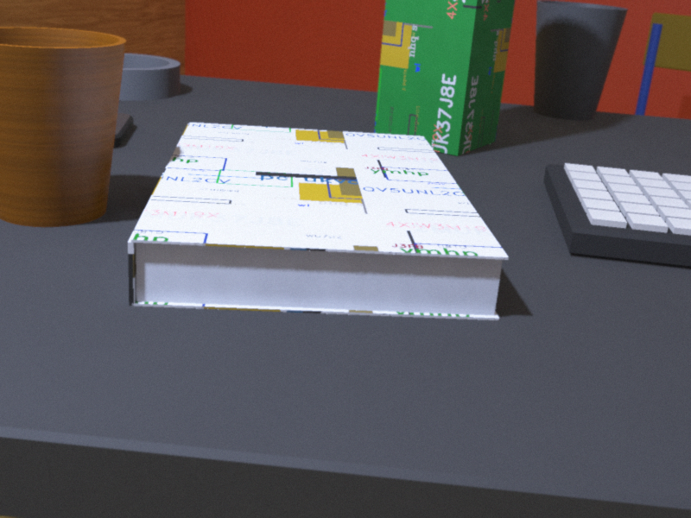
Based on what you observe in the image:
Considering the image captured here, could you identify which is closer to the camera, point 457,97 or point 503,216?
point 503,216

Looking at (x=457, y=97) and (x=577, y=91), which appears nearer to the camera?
(x=457, y=97)

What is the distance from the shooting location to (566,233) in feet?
1.34

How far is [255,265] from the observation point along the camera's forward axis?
307 mm

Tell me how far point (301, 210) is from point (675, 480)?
0.18 m

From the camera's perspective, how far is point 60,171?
368 millimetres

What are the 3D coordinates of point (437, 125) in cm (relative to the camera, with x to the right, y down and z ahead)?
(6.3, -9.1, 57.0)

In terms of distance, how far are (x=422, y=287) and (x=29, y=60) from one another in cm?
18.5

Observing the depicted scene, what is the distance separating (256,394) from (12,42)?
0.24m

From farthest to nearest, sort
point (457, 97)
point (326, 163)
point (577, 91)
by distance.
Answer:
1. point (577, 91)
2. point (457, 97)
3. point (326, 163)

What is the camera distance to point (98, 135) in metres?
0.37

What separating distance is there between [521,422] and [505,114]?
0.52m

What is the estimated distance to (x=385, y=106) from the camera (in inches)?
23.14

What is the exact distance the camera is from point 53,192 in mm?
371

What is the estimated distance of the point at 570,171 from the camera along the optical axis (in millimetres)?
482

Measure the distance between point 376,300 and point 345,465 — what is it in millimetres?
100

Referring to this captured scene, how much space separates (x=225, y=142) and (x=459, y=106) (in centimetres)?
18.4

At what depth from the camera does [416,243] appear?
31.7cm

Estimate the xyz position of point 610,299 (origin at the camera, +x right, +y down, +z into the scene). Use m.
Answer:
(0.110, 0.017, 0.349)

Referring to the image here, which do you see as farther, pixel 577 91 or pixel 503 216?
pixel 577 91

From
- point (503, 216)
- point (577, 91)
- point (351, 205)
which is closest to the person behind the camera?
point (351, 205)

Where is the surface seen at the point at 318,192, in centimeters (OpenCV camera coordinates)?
(-1.2, -3.0, 37.2)

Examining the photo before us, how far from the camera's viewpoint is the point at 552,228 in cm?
43.4
